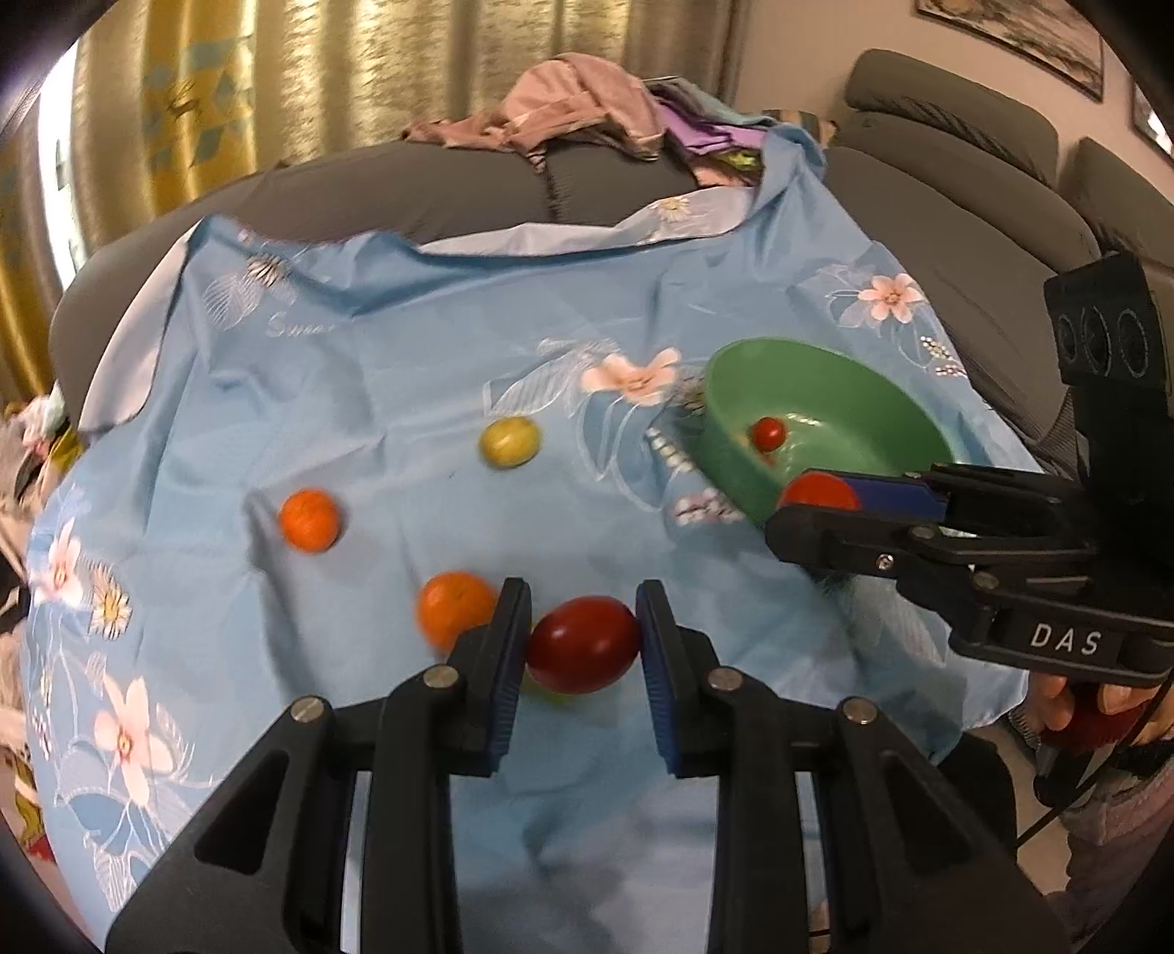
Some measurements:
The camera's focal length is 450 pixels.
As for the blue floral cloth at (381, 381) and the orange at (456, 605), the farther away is the blue floral cloth.
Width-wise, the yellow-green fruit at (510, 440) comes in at 46 millimeters.
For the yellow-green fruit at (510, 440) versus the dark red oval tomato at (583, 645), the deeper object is the yellow-green fruit.
